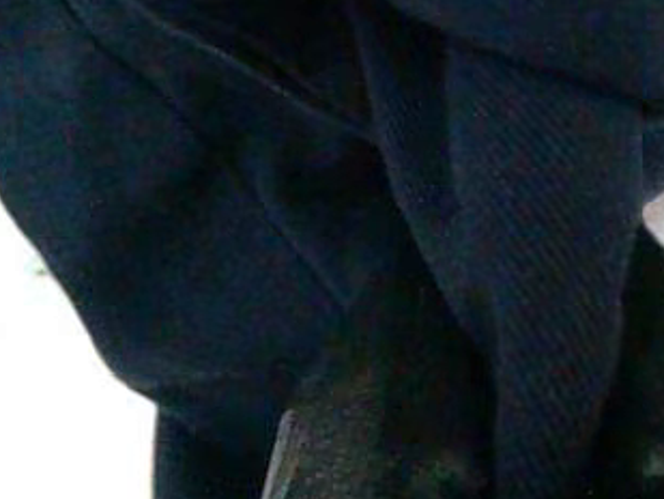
Tell me the distance between the camera and the spot at pixel (265, 241).
4.1 in.
From this vantage point, how far off is the spot at pixel (486, 56)?
2.4 in.
How far is the spot at pixel (198, 151) from me, looking through this camera?
4.0 in.
Need depth of the spot at pixel (102, 241) from the camera.
4.3 in.
For this image, determine the depth of the spot at pixel (445, 149).
2.6 in.
What is the distance between the camera and the spot at pixel (533, 151)?
2.3 in.
What is the distance between the camera and the spot at pixel (600, 355)?
2.4 in.
